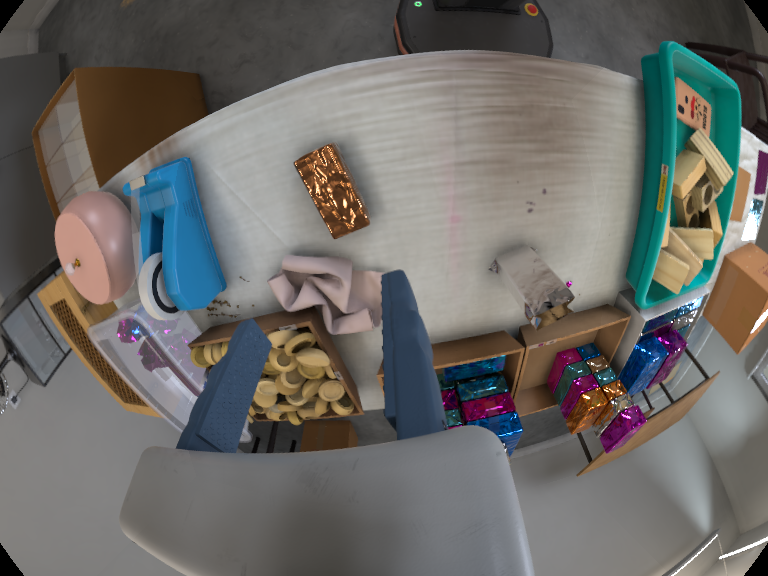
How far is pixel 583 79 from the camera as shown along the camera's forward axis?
22.6cm

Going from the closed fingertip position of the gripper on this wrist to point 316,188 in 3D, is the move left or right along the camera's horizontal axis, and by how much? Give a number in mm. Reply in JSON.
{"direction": "left", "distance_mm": 77}

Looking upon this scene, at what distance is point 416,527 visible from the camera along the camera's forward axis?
34mm

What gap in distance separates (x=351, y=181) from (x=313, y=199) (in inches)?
1.88

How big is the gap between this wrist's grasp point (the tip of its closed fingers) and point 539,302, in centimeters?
22.4

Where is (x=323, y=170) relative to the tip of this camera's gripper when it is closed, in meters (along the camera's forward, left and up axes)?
(0.143, 0.068, 0.130)

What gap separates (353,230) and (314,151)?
10.3 cm

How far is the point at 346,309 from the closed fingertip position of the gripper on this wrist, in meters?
0.259

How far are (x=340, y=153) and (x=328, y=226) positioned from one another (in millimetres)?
87

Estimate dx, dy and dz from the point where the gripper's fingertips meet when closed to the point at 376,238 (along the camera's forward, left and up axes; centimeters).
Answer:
(22.4, 1.1, 6.7)

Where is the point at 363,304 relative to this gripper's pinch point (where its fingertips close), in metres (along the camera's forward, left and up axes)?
(0.276, 0.032, -0.022)

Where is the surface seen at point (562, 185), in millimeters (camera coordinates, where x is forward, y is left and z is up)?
(315, -250, 143)

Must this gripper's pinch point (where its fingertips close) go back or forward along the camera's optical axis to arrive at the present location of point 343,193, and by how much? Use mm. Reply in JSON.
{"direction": "forward", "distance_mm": 158}

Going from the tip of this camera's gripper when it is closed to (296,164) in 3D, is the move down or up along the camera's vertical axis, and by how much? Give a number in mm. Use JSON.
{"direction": "up", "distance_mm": 138}

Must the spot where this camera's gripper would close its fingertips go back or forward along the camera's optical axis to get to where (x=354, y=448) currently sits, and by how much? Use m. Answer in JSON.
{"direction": "back", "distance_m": 0.082}

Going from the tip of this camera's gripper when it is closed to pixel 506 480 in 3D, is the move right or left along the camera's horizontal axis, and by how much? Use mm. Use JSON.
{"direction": "right", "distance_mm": 20}

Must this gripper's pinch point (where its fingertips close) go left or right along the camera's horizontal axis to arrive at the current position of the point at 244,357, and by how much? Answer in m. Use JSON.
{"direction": "left", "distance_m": 0.073}

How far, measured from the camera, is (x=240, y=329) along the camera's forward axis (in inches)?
5.41

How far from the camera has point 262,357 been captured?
0.464ft

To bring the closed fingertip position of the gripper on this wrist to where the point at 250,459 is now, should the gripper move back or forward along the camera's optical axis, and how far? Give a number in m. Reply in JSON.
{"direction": "back", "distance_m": 0.080}
